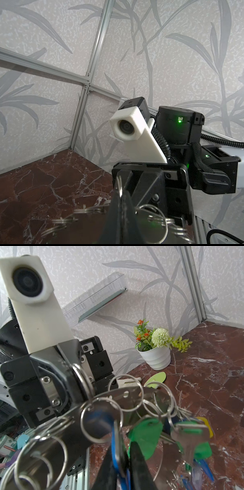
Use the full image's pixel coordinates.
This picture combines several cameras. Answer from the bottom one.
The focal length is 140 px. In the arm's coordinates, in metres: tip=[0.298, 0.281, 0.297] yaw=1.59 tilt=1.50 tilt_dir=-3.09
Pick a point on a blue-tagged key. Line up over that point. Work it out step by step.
Blue-tagged key: pixel (115, 448)
Spot straight below the gripper: (120, 447)
Error right in the picture ≈ 0.009 m (measured in the arm's xy plane; from this camera angle, the point appears left of the landing spot)
Error up in the picture ≈ -0.014 m
Picture right, in the arm's axes = (cos(yaw), sin(yaw)) = (cos(1.59), sin(1.59)) = (-0.019, 1.000)
Picture up, in the arm's axes = (-sin(yaw), cos(yaw)) = (-1.000, -0.019)
Move = error right × picture right + error up × picture up = 0.009 × (-0.019, 1.000) + (-0.014) × (-1.000, -0.019) = (0.014, 0.009) m
Target = tip + move = (0.298, 0.281) + (0.014, 0.009) = (0.312, 0.290) m
Length of the move = √(0.014² + 0.009²) = 0.017 m
Lined up before the move (within 0.02 m)? 0.017 < 0.02, so yes
